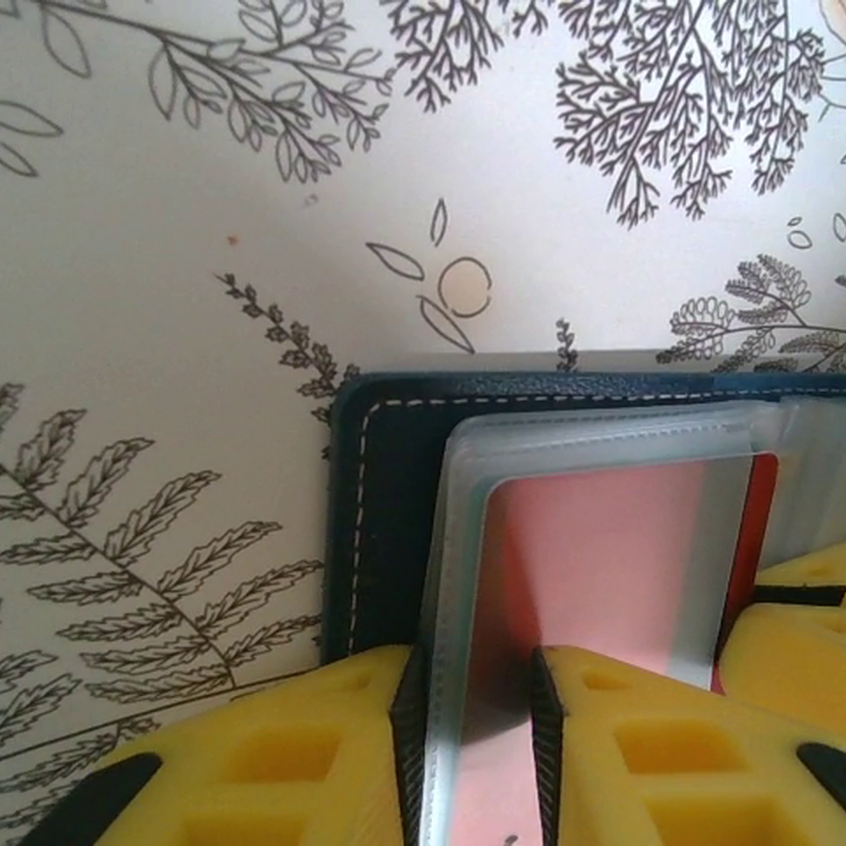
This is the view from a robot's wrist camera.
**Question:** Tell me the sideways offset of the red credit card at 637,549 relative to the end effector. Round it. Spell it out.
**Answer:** Right one inch

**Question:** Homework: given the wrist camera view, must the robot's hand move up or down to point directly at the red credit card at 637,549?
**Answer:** Up

